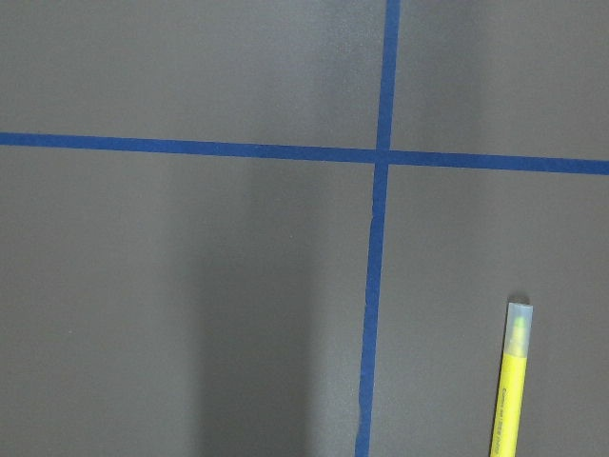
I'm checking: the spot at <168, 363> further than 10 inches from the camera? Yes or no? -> yes
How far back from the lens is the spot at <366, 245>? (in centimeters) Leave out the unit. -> 32
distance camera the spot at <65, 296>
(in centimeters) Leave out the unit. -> 35
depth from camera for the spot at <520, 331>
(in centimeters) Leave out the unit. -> 31
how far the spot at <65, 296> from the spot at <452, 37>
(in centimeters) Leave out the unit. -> 35
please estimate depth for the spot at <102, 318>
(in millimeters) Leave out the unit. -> 342
